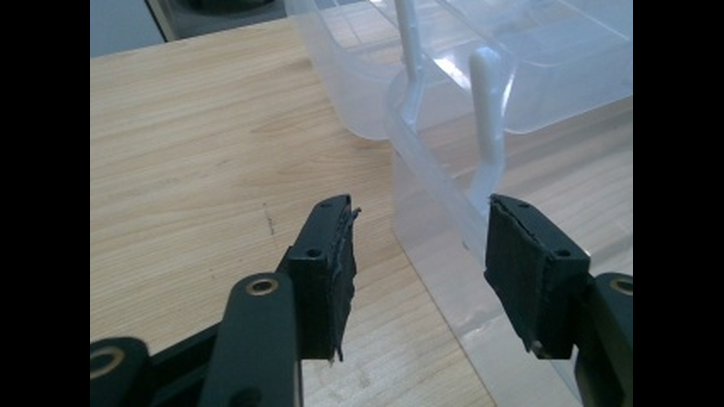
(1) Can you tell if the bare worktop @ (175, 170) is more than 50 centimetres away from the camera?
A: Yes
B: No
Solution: B
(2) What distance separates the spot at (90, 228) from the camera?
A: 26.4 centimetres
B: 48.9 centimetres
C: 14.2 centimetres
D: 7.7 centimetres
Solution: A
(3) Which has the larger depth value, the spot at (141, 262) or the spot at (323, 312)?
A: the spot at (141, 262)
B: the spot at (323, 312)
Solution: A
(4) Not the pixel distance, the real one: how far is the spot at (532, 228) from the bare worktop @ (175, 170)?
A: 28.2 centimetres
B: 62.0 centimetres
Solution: A
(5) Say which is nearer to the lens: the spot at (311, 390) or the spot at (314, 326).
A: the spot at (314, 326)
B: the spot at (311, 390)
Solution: A
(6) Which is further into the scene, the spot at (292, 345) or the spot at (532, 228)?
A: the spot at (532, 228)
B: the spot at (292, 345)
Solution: A
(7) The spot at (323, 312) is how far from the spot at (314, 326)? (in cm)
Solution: 0.4 centimetres
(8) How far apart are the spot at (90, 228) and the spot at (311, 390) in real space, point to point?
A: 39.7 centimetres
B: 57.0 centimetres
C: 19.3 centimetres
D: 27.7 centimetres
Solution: C
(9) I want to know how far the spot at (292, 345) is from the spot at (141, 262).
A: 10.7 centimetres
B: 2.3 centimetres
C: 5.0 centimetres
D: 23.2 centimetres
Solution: D
